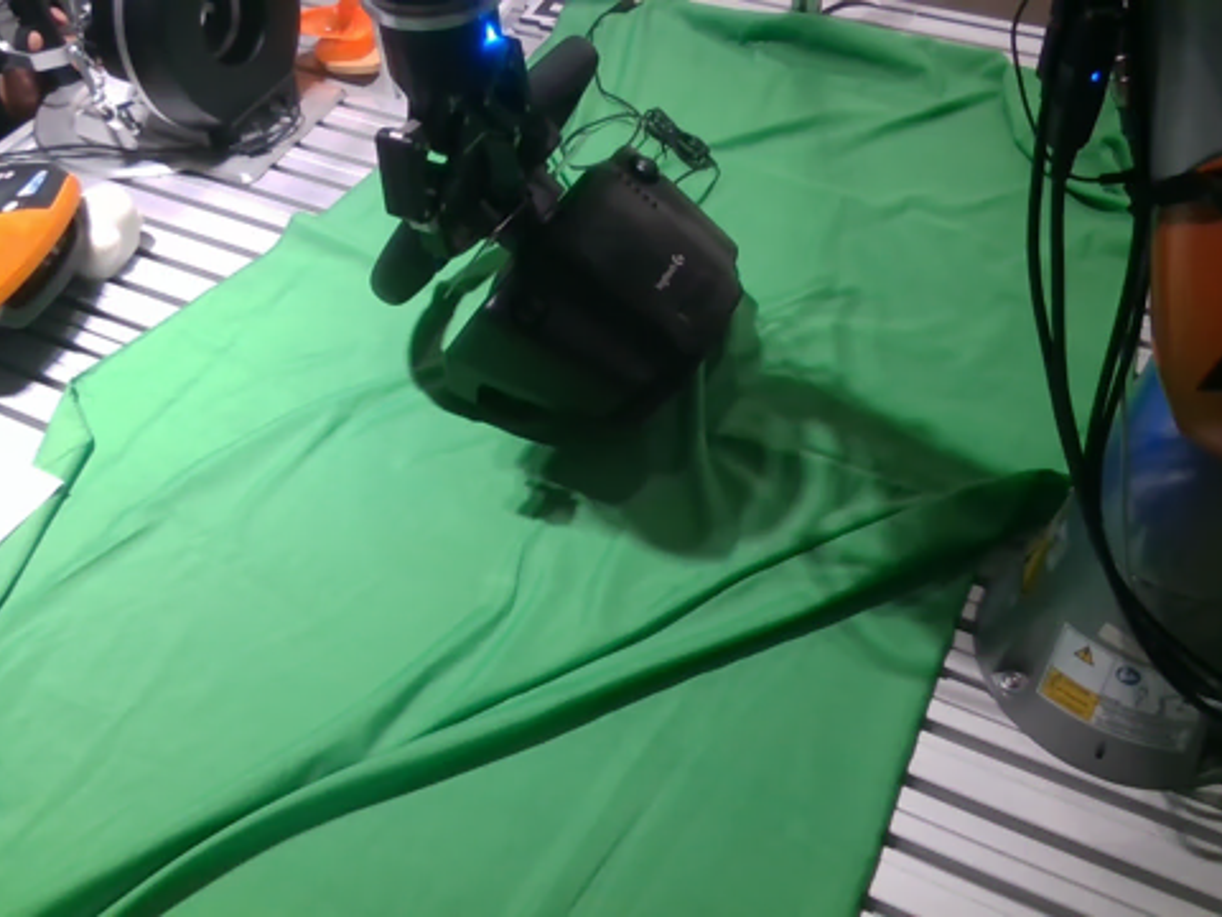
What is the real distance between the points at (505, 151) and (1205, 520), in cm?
51.8
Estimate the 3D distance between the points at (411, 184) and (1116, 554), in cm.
48.1
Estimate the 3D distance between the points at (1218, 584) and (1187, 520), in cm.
3.8
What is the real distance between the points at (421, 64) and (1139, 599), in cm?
53.1
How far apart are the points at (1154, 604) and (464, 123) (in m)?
0.512
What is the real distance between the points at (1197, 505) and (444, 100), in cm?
51.0
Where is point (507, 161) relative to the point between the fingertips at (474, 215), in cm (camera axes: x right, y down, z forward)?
2.3, -4.1, 0.9
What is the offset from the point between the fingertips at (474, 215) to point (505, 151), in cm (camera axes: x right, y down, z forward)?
2.1, -4.6, 0.3
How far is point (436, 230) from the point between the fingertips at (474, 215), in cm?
5.8
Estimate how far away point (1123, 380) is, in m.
0.703
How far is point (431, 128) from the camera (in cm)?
74.1
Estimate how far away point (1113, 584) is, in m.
0.686
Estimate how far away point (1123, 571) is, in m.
0.677
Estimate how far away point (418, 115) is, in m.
0.743
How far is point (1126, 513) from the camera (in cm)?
67.5
